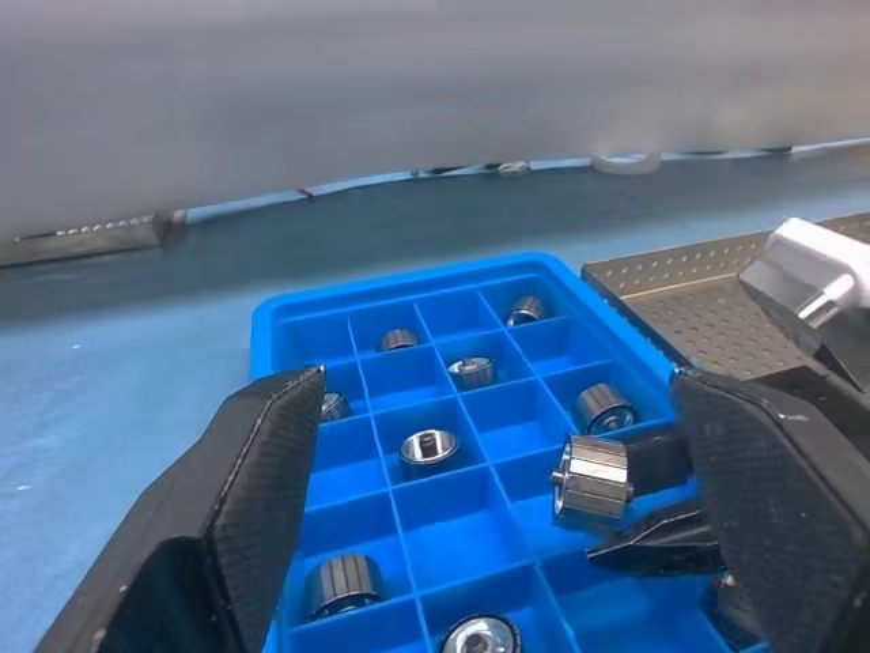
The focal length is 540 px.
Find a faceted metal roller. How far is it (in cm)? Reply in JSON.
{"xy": [345, 584], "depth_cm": 22.7}
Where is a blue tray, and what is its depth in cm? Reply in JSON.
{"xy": [464, 540], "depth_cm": 26.4}
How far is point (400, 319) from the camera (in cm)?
39.9
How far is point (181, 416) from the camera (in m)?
0.369
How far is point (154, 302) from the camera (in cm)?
51.2
